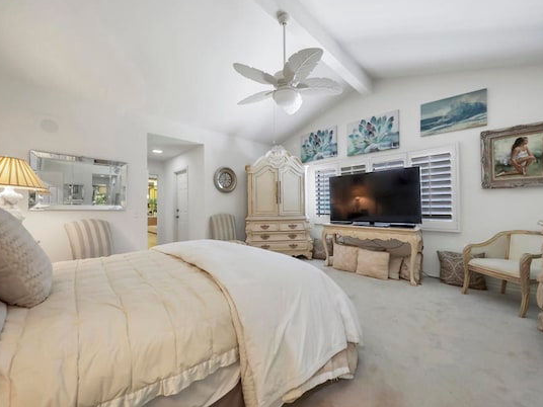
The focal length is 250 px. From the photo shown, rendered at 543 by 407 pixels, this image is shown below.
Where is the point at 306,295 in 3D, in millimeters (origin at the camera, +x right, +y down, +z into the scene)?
(181, 487, 1329)

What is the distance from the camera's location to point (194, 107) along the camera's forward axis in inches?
146

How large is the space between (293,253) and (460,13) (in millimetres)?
3654

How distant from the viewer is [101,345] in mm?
781

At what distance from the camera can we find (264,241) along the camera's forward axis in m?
4.36

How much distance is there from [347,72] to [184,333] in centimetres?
359

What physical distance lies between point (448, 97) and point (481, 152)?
0.85 m

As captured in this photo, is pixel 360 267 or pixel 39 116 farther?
pixel 360 267

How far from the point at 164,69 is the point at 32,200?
2.12 m

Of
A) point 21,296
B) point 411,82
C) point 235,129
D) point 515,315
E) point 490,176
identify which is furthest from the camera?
point 235,129

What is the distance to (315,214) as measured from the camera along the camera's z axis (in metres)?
4.96

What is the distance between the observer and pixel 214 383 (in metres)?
1.02

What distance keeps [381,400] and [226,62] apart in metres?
3.52

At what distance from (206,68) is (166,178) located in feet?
10.9

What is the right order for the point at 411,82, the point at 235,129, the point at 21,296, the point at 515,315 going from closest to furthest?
the point at 21,296
the point at 515,315
the point at 411,82
the point at 235,129

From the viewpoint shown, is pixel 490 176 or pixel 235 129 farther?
pixel 235 129

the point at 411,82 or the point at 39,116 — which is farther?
the point at 411,82

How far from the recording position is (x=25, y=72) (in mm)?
2500

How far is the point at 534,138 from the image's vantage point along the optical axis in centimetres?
284

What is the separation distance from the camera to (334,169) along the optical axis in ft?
15.1

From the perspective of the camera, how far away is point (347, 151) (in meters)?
4.40

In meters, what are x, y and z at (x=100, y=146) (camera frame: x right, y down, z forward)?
(-2.21, -0.74, 3.10)

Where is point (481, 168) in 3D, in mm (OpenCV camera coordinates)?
(2585, -435, 3177)
